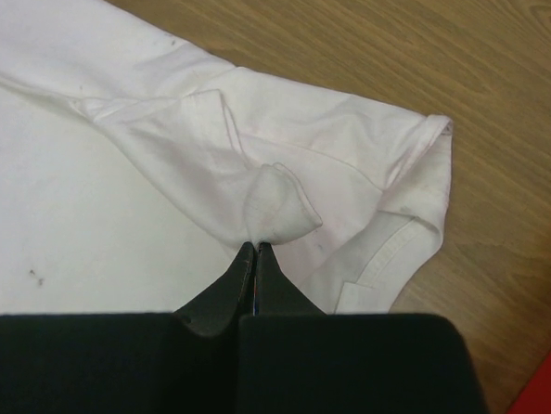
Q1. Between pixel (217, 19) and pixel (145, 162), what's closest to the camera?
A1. The nearer to the camera, of pixel (217, 19) and pixel (145, 162), is pixel (145, 162).

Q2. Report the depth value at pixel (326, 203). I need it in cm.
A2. From the lens, pixel (326, 203) is about 25.7 cm away.

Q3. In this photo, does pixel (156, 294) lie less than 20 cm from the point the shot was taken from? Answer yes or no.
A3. No.

